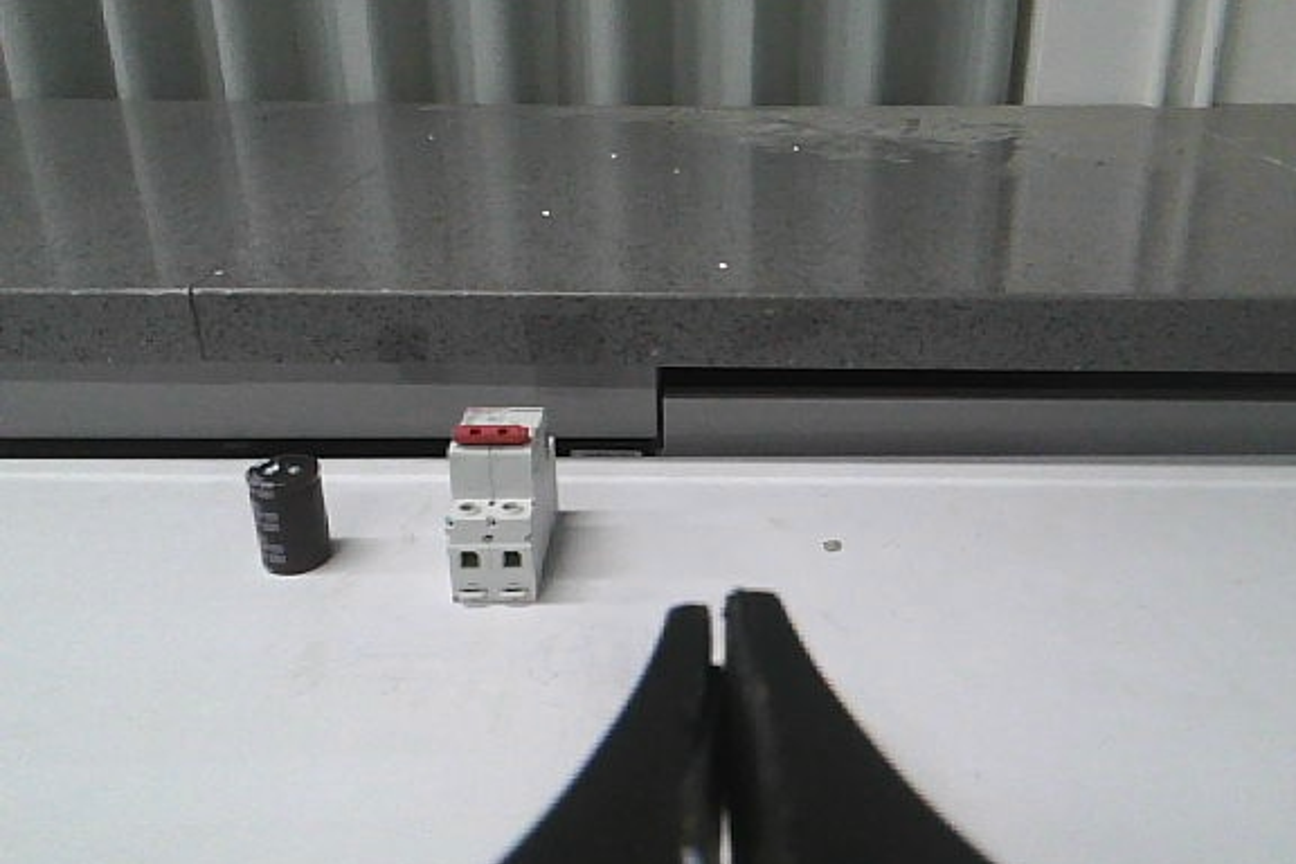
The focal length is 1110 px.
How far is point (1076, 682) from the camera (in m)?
0.425
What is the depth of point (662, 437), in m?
0.596
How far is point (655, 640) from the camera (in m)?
0.452
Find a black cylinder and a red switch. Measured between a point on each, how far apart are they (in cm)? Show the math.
Black cylinder: pixel (289, 511), depth ≈ 48.0 cm
Red switch: pixel (493, 435), depth ≈ 46.2 cm
Gap across the image ≈ 9.7 cm
Depth gap = 48.0 − 46.2 = 1.8 cm
Distance = √(gap across the image² + depth gap²) = √(9.7² + 1.8²) = 9.9 cm
